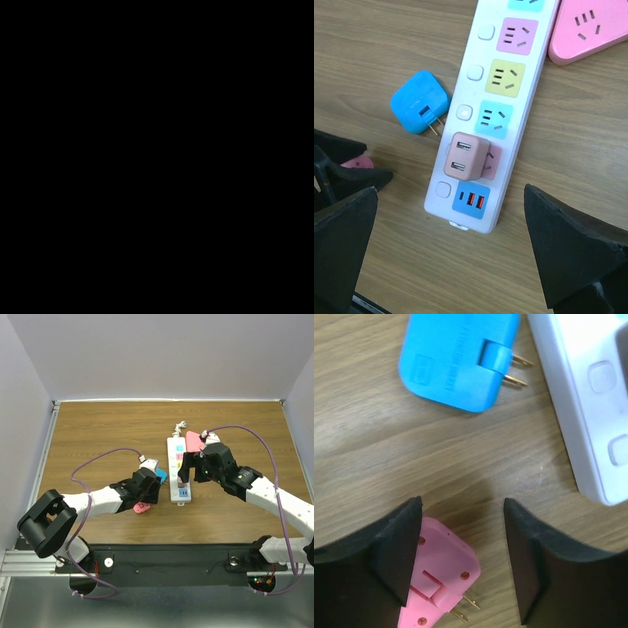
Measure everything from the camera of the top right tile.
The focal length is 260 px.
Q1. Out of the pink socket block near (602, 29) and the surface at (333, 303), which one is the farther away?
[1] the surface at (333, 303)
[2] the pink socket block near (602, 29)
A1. [2]

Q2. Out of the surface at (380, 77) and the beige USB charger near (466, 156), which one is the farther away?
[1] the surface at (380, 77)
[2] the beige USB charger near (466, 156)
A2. [1]

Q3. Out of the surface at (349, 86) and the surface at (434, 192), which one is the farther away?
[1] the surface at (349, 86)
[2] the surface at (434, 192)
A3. [1]

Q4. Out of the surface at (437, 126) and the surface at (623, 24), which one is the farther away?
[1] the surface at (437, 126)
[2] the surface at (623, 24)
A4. [1]

